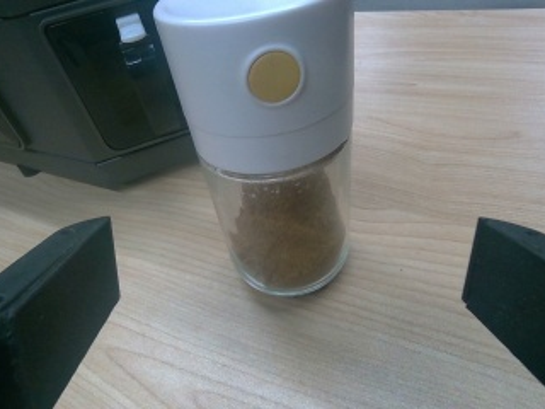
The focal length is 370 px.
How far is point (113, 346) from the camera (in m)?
0.168
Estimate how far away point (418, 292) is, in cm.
16.8
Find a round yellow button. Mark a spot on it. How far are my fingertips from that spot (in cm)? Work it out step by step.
Where the fingertips would meet: at (285, 226), depth: about 11.2 cm
Round yellow button: at (276, 75), depth: about 9.6 cm
Forward = object depth - fingertip depth = 9.6 - 11.2 = -1.6 cm
Right of the fingertips: about -0.4 cm
Down from the fingertips: about -4.0 cm
Total distance = sqrt(forward^2 + right^2 + down^2) = sqrt((-1.6)^2 + (-0.4)^2 + (-4.0)^2) = 4.3 cm
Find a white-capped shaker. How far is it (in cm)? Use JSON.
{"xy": [280, 145], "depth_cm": 11.0}
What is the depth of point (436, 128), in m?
0.264
